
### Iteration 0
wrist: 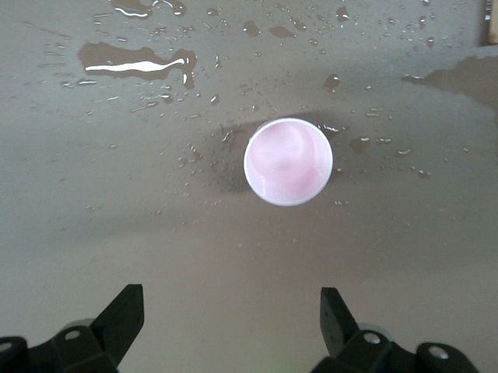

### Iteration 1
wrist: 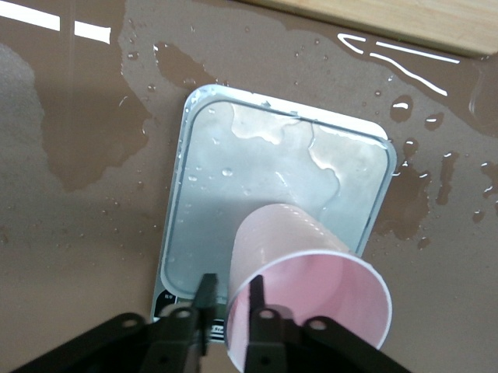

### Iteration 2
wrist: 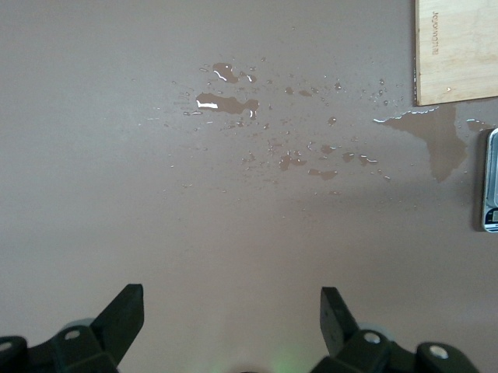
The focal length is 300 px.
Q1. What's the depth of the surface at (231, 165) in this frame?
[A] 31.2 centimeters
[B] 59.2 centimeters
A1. [B]

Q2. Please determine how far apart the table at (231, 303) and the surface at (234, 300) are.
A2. 1.0 centimeters

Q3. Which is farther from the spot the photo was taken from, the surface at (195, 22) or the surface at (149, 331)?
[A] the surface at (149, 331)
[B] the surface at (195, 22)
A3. [A]

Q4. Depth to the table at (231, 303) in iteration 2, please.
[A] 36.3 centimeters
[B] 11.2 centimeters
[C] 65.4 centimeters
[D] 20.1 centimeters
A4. [C]

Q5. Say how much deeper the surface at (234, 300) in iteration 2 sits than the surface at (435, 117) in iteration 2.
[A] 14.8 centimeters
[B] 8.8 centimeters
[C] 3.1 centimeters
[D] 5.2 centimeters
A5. [B]

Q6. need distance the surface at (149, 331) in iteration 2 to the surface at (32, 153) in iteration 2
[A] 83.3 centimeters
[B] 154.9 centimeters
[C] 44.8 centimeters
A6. [C]

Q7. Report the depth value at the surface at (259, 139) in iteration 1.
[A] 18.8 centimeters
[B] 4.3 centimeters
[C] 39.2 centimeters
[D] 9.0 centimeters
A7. [A]

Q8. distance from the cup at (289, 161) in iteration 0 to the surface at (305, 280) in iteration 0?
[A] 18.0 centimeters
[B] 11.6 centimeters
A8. [A]

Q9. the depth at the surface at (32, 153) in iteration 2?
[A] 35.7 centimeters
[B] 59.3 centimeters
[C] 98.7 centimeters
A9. [B]

